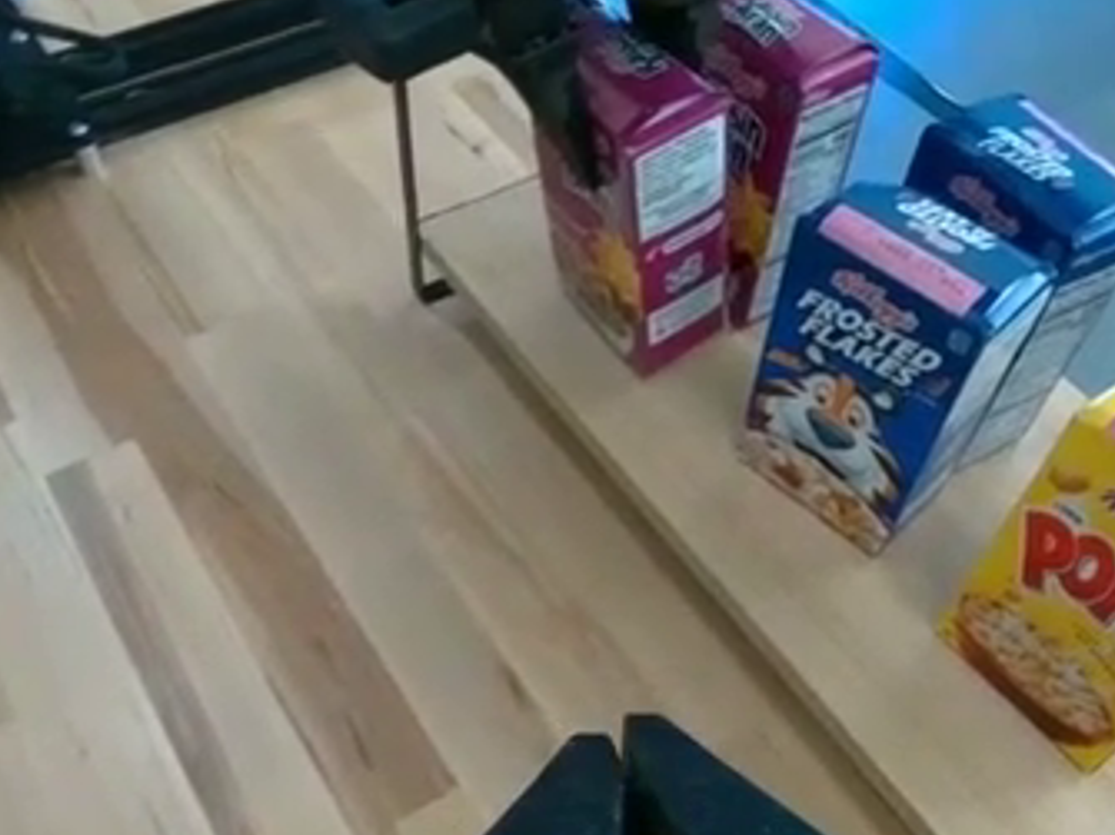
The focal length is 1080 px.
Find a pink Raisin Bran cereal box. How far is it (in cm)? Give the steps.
Location: (637, 227)
Opposite edges: (634, 38), (634, 367)
Span in the image = 367 − 38 = 329 px
Real span ≈ 13.1 cm
Distance from the camera = focal length × real span ÷ span in the image = 1080 × 13.1 ÷ 329 = 43.0 cm
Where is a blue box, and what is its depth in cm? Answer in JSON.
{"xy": [910, 304], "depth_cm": 33.4}
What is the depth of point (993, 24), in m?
2.323
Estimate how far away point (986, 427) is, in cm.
40.4
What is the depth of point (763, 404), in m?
0.416
